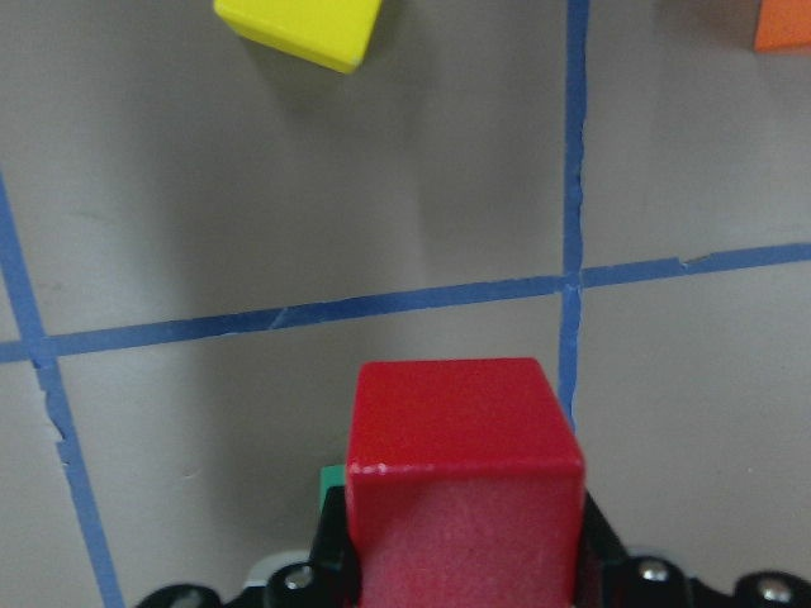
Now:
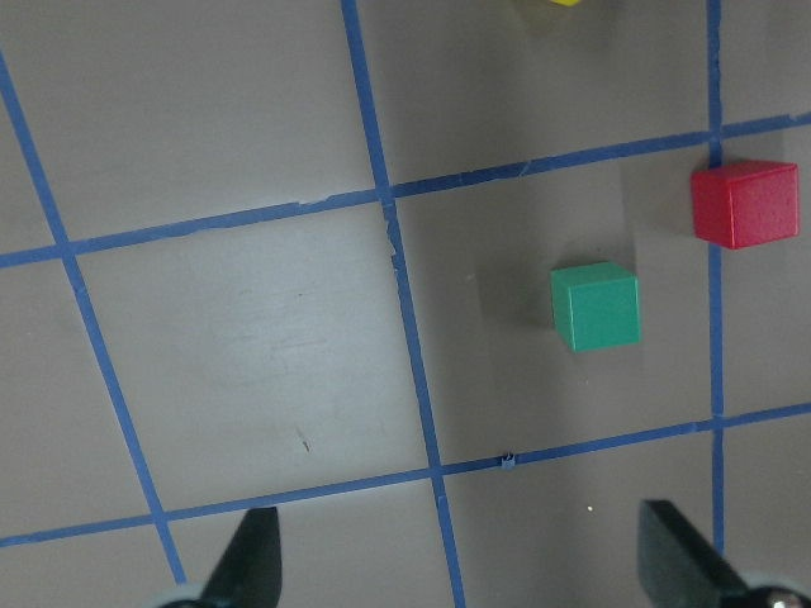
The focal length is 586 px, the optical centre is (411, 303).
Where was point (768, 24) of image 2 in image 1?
[645, 116]
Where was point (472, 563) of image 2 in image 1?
out of view
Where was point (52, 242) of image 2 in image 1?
out of view
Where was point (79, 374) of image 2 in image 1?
out of view
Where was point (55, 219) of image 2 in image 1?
out of view
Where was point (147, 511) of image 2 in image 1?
out of view
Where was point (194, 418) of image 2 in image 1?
out of view
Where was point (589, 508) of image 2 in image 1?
out of view
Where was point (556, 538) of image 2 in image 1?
out of view
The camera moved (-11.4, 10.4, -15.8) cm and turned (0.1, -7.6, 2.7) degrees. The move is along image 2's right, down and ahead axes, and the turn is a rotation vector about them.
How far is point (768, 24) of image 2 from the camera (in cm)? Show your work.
In image 1: (645, 116)
Lens distortion: small
Without the rotation = (645, 116) rotated by (-0.1, 7.6, -2.7) degrees = (731, 92)
Disparity in y = 92 - 24 = 68 px
Pixels from centre = 92 - 303 = -211 px
Depth = (focal length * move down - pixels from centre * move ahead) / disparity = (586 * 10.4 - (-211) * (-15.8)) / 68 = (6094.4 - 3333.8) / 68 = 2760.6 / 68 = 40.6 cm
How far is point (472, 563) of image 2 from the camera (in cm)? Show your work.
In image 1: out of view, so can't triangulate
Depth ≈ 52.9 cm
